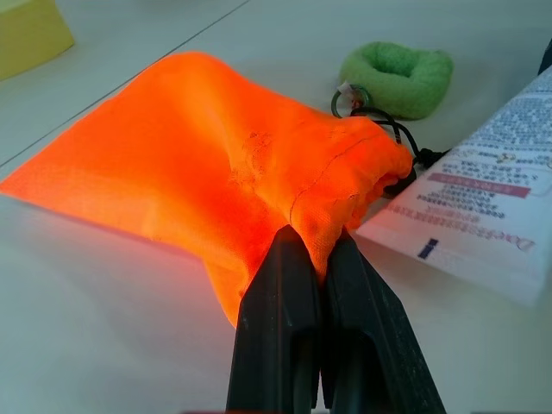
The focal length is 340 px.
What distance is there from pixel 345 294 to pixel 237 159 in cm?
7.4

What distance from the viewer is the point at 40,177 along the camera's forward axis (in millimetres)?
176

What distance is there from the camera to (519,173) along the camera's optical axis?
0.451 feet

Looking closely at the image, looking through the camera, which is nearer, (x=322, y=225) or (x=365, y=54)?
(x=322, y=225)

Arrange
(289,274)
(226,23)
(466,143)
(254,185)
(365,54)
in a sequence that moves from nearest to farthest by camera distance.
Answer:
(289,274), (254,185), (466,143), (365,54), (226,23)

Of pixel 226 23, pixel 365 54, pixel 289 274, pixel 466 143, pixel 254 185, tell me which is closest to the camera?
pixel 289 274

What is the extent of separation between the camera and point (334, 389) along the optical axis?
6.6 cm

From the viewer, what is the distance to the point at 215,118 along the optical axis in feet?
0.493

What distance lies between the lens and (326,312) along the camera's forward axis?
67 mm

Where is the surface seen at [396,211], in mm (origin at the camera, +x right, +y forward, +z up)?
(50, 140, -1)

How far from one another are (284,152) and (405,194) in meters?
0.065

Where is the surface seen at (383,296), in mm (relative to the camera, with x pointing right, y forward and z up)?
(21, 66, -17)

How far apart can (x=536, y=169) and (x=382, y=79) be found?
101mm

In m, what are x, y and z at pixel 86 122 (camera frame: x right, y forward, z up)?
(-0.106, 0.189, 0.048)

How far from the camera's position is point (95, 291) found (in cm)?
16.3

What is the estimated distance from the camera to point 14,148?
25.6 cm

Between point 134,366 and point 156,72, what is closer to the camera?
point 134,366

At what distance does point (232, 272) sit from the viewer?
4.50 inches

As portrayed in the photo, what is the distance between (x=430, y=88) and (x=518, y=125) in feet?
0.185

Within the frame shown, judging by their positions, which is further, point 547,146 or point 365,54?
point 365,54

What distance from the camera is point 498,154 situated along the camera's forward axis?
0.148 m

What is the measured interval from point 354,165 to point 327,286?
4.0 cm

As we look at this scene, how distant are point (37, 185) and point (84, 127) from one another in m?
0.040
